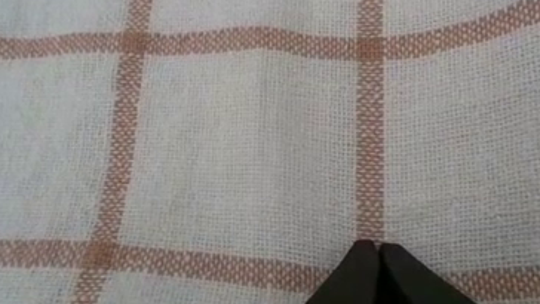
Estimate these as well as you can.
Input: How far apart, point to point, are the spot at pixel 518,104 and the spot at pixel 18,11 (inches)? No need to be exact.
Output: Around 6 in, point to point.
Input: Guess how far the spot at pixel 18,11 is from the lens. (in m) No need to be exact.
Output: Estimated at 0.16 m.
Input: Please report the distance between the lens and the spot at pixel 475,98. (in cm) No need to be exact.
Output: Roughly 11 cm.
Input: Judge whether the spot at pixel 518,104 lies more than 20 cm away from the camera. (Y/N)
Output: N
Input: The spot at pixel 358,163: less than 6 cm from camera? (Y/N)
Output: N
